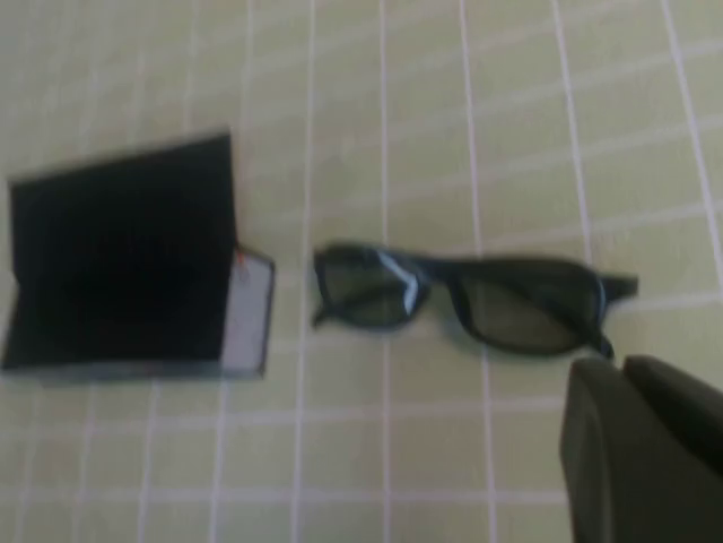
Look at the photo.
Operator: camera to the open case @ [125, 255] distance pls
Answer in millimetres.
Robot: About 406 millimetres from the camera.
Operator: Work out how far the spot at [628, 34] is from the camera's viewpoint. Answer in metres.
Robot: 0.377 metres.
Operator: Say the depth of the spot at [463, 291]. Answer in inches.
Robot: 14.7 inches, roughly.
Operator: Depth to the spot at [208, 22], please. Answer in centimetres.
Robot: Maybe 56.5 centimetres.
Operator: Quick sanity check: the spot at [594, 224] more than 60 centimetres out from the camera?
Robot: Nope.
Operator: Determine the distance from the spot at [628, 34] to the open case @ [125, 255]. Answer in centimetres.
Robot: Around 31.0 centimetres.
